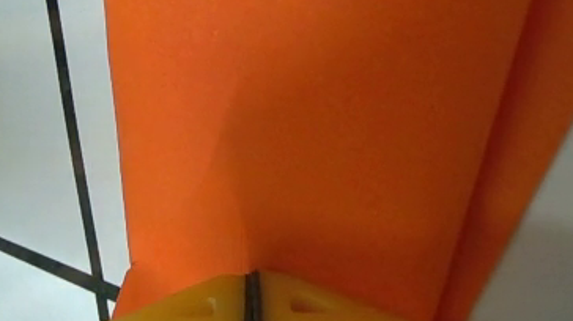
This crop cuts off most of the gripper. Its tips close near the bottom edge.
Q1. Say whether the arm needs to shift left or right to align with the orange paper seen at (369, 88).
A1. right

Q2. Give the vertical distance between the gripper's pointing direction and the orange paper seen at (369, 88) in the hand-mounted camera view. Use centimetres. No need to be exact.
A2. up by 4 cm

